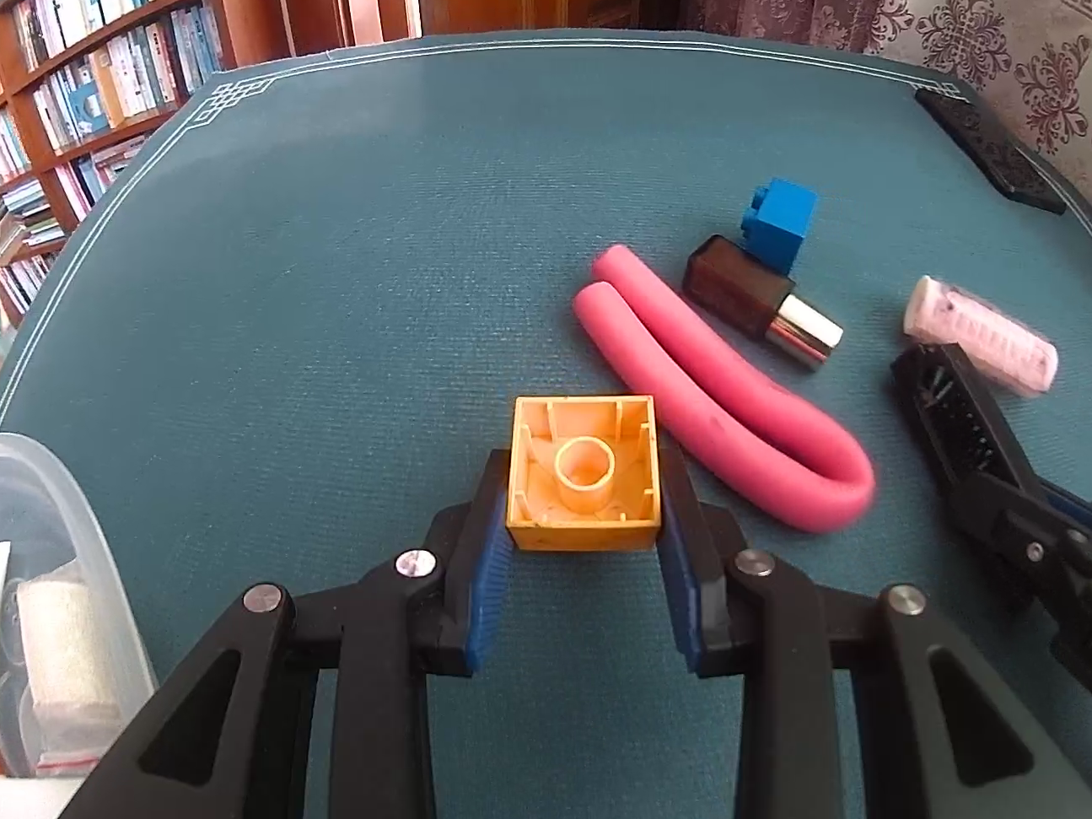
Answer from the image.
<question>Scanning the photo from top to bottom, do you reach the blue toy brick near <777, 218> after the hot pink foam tube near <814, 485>?</question>
<answer>no</answer>
<question>If the image were displayed upside down on a monitor, which of the hot pink foam tube or the lipstick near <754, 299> would a viewer see further down the screen?</question>
<answer>the lipstick</answer>
<question>Tapping the hot pink foam tube on its right edge sends it which way, away from the centre or toward the centre of the image?</question>
<answer>toward the centre</answer>
